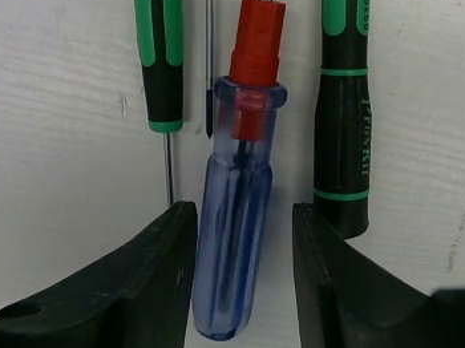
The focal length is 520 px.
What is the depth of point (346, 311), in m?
0.07
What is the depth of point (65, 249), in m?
0.17
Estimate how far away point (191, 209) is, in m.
0.14
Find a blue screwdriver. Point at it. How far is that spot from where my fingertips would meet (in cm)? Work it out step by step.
Where the fingertips would meet: pixel (241, 214), depth ≈ 14.9 cm
Blue screwdriver: pixel (249, 96), depth ≈ 13.8 cm
Ahead = object depth − fingertip depth = 13.8 − 14.9 = -1.1 cm
Right of the fingertips ≈ 0.2 cm
Down from the fingertips ≈ -3.3 cm
Total distance = √(ahead² + right² + down²) = √((-1.1)² + 0.2² + (-3.3)²) = 3.5 cm
